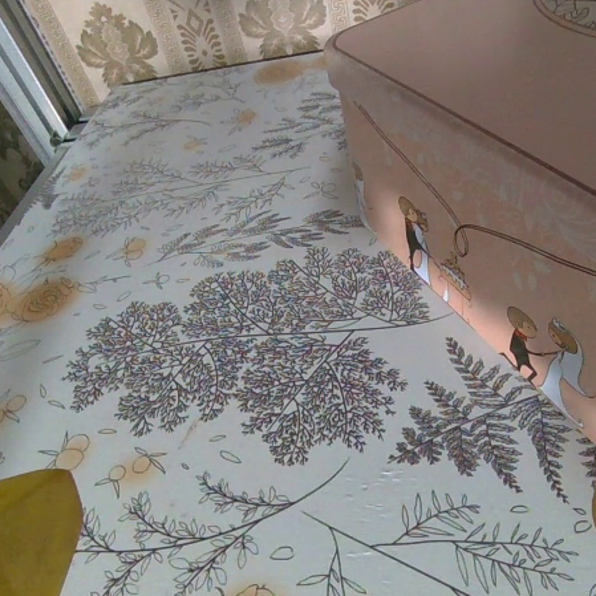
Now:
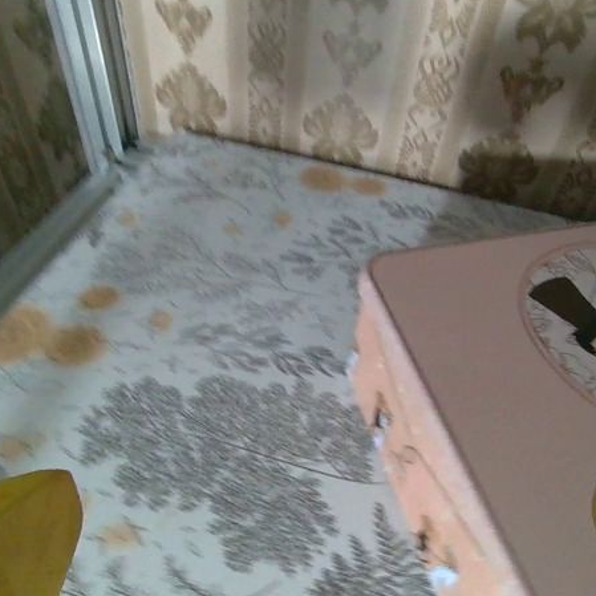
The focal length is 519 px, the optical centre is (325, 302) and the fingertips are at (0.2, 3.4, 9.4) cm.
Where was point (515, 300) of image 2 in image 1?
[533, 8]
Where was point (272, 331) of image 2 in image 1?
[264, 215]
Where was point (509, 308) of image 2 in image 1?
[528, 17]
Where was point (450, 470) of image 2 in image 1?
[516, 187]
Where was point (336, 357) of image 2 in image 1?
[346, 214]
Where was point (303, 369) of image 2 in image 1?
[310, 237]
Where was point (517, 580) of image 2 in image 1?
out of view
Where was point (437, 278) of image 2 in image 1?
[419, 24]
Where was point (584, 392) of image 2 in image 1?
out of view
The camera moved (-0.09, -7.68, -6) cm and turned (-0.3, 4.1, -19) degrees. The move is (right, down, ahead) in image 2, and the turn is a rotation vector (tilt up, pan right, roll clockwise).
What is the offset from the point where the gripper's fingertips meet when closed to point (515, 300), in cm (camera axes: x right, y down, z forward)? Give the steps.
Match in image 1: (533, 8)
Lens distortion: small
Corrected for the turn = (533, 8) rotated by (0.3, -4.1, 19) degrees = (573, 89)
Parallax in y = 89 − 300 = -211 px
Pixels from centre = 89 − 302 = -213 px
Depth = (focal length × move down − pixels from centre × move ahead) / parallax = (519 × (-7.68) − (-213) × (-6)) / (-211) = (-3985.92 − 1278) / (-211) = -5263.92 / (-211) = 24.9 cm
Right of the camera = (x − centre x) × depth / focal length = (515 − 325) × 24.9 / 519 = 9.1 cm
Down from the camera = (y − centre y) × depth / focal length = (300 − 302) × 24.9 / 519 = -0.1 cm
Offset = (right, down, depth) − fingertips = (9.1, -0.1, 24.9) − (0.2, 3.4, 9.4) = (8.9, -3.5, 15.5) cm
Between the fingers? no
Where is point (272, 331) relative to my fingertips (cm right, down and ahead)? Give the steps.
Match in image 1: (264, 215)
Lens distortion: small
Corrected for the turn = (264, 215) rotated by (0.3, -4.1, 19) degrees = (259, 190)
Parallax in y = 190 − 331 = -141 px
Pixels from centre = 190 − 302 = -112 px
Depth = (focal length × move down − pixels from centre × move ahead) / parallax = (519 × (-7.68) − (-112) × (-6)) / (-141) = (-3985.92 − 672) / (-141) = -4657.92 / (-141) = 33.0 cm
Right of the camera = (x − centre x) × depth / focal length = (272 − 325) × 33.0 / 519 = -3.4 cm
Down from the camera = (y − centre y) × depth / focal length = (331 − 302) × 33.0 / 519 = 1.8 cm
Offset = (right, down, depth) − fingertips = (-3.4, 1.8, 33.0) − (0.2, 3.4, 9.4) = (-3.6, -1.6, 23.6) cm
Between the fingers? no
